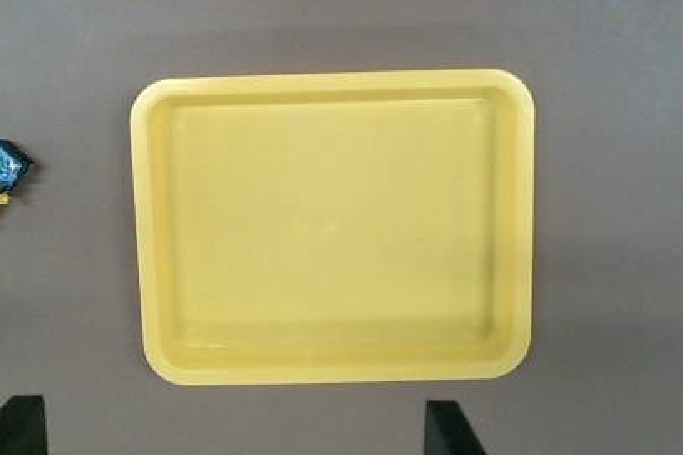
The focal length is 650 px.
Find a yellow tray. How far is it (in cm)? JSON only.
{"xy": [335, 219], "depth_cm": 57.3}
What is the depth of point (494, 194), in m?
0.566
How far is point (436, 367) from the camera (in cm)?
56.3
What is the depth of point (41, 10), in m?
0.557
